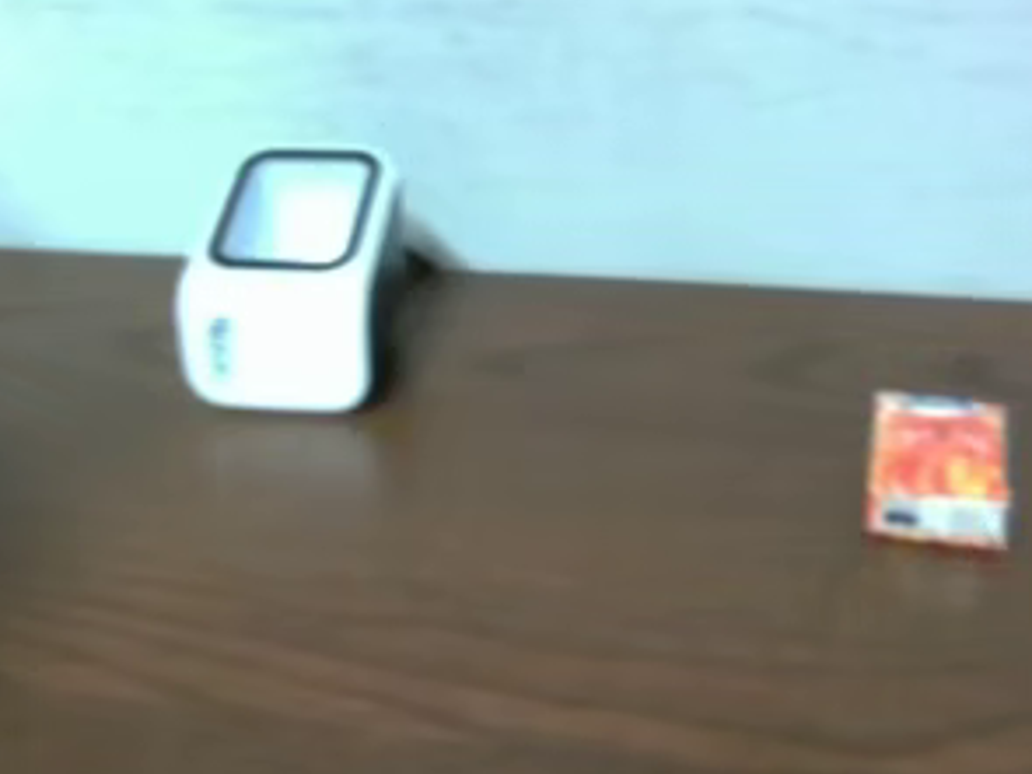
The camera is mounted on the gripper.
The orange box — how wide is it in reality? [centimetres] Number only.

5.1

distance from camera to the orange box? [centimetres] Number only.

43.0

